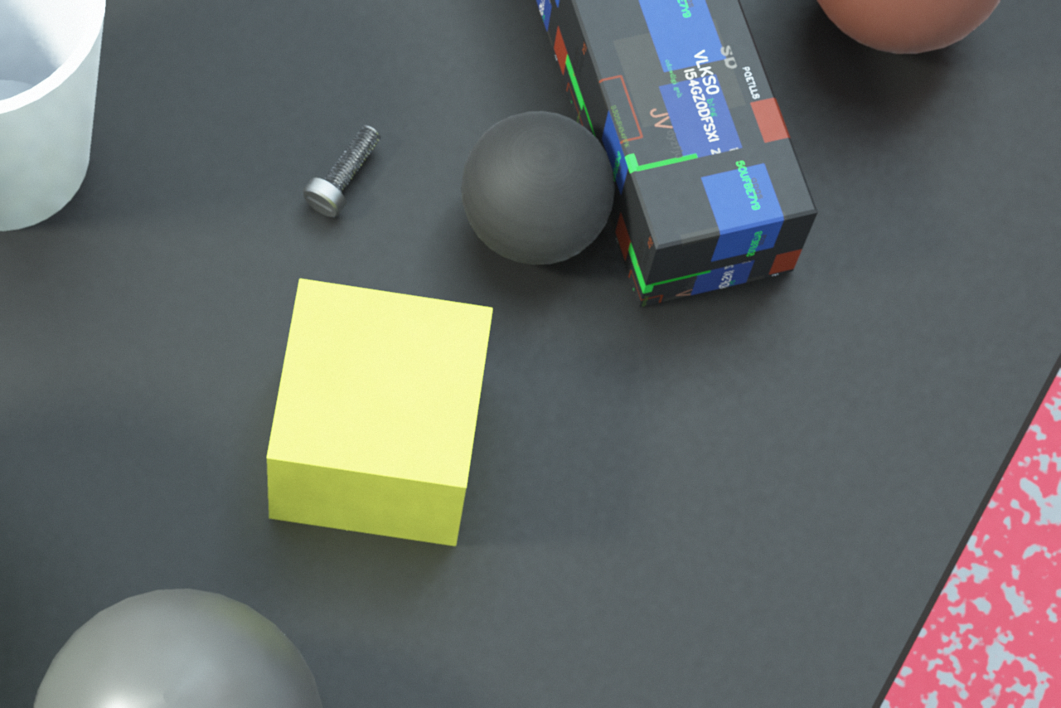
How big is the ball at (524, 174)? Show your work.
Actual size ~ 3.9 cm
Edge pixels: (483, 133), (591, 241)
Apparent size = sqrt((591 - 483)**2 + (241 - 133)**2) = 153 px
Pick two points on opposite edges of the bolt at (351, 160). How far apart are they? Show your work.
Actual size ~ 2.7 cm
Edge pixels: (315, 209), (375, 129)
Apparent size = sqrt((375 - 315)**2 + (209 - 129)**2) = 100 px
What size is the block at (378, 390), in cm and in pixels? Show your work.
Actual size ~ 6.2 cm
Edge pixels: (357, 530), (393, 293)
Apparent size = sqrt((393 - 357)**2 + (530 - 293)**2) = 240 px
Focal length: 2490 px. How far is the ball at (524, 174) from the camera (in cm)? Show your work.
Depth = focal length * actual size / apparent size = 2490 * 3.9 / 153 = 63.5 cm
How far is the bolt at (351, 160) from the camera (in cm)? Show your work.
Depth = focal length * actual size / apparent size = 2490 * 2.7 / 100 = 67.2 cm
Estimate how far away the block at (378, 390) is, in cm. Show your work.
Depth = focal length * actual size / apparent size = 2490 * 6.2 / 240 = 64.3 cm
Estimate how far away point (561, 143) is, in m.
0.631
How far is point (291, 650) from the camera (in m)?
0.564
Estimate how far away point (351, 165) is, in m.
0.658
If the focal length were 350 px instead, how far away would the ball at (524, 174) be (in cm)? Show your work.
Depth = focal length * actual size / apparent size = 350 * 3.9 / 153 = 8.9 cm
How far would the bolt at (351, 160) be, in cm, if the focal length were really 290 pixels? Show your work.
Depth = focal length * actual size / apparent size = 290 * 2.7 / 100 = 7.8 cm
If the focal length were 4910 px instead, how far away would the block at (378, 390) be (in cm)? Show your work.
Depth = focal length * actual size / apparent size = 4910 * 6.2 / 240 = 126.8 cm
